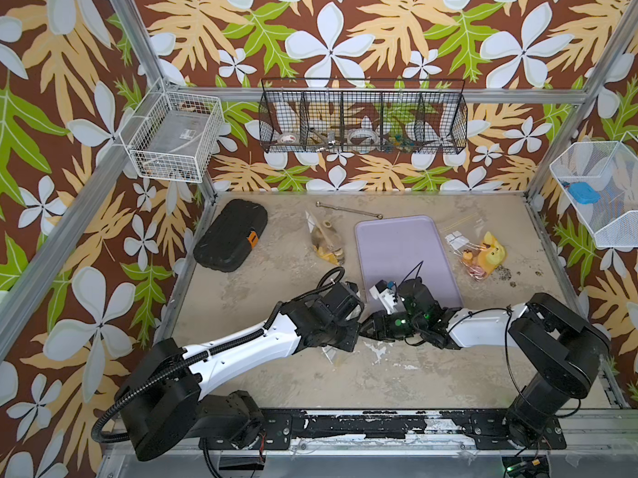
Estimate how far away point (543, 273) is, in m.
1.02
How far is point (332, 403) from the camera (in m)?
0.80
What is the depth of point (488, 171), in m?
1.20
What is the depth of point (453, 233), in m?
1.03
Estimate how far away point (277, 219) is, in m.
1.16
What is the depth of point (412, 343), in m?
0.77
